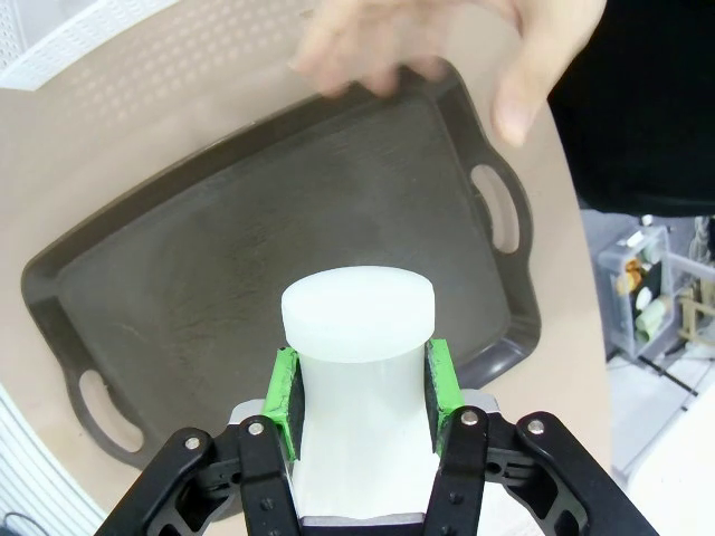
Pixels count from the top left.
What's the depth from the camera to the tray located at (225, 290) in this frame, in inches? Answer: 12.0 in.
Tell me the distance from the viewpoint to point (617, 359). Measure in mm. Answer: 1589 mm.
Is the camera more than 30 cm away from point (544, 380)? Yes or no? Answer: Yes.
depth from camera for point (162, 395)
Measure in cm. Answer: 31.1 cm.
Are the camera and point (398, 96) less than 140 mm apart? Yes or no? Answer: No.
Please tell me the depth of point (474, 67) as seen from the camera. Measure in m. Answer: 0.312 m.
